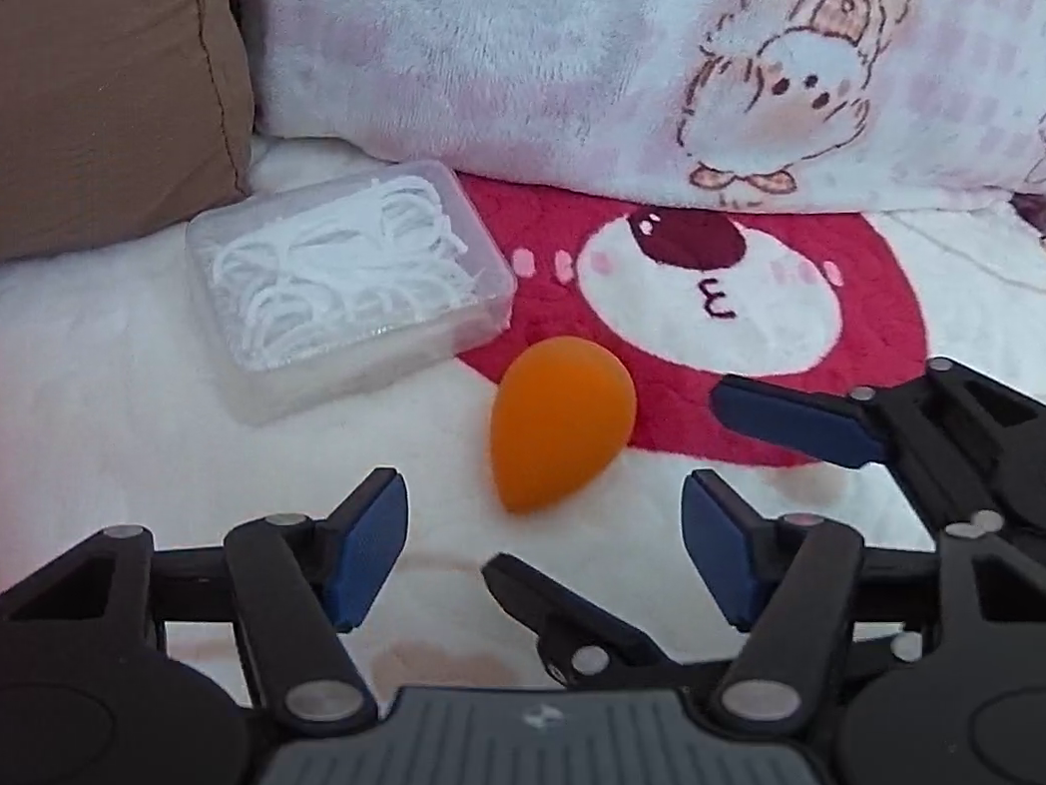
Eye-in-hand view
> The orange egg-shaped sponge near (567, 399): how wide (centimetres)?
Just about 4.1 cm.
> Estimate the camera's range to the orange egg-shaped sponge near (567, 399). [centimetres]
It's about 20.1 cm away.
